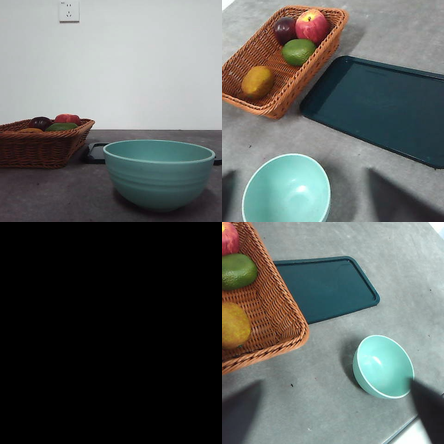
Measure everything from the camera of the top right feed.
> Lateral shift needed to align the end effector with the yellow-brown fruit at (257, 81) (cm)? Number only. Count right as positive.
-8.3
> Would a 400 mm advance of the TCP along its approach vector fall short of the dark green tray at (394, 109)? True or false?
False.
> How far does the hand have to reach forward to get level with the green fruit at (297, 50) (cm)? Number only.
41.6
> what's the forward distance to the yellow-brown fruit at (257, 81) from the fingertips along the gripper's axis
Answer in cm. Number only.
38.1
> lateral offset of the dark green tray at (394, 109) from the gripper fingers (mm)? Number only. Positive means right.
+152
